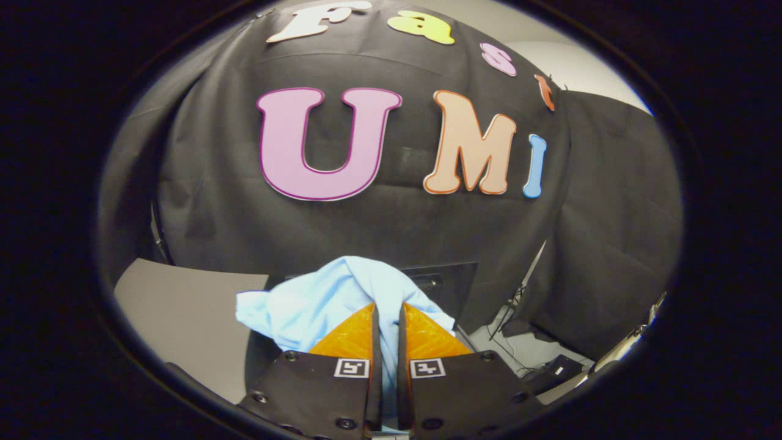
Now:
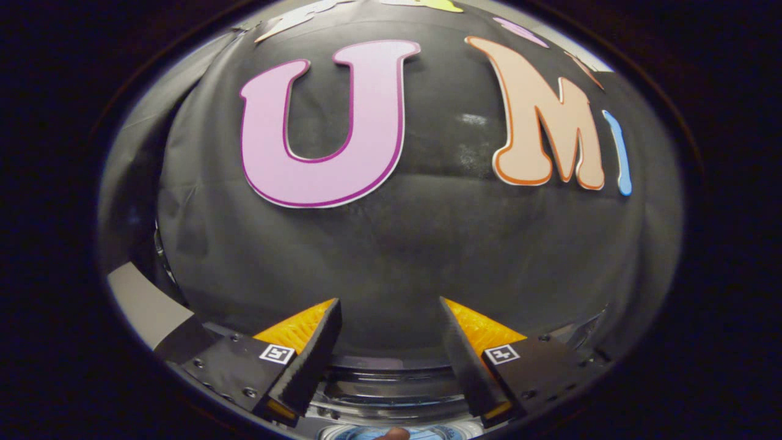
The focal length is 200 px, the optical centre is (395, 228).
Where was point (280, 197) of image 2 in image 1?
[294, 192]
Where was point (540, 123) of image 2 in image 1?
[459, 157]
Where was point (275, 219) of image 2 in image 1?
[288, 208]
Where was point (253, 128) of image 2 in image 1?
[274, 140]
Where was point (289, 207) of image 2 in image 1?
[301, 200]
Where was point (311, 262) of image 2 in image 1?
[311, 236]
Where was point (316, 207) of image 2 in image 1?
[321, 200]
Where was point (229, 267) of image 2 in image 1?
[236, 247]
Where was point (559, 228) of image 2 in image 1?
[463, 217]
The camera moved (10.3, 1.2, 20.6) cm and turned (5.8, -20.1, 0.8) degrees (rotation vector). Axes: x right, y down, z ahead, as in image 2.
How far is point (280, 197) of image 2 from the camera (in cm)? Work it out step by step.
In image 1: (294, 192)
Lens distortion: too large to triangulate
Depth by eye ≈ 27.0 cm
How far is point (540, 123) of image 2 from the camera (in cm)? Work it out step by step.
In image 1: (459, 157)
Lens distortion: too large to triangulate
Depth by eye ≈ 19.5 cm
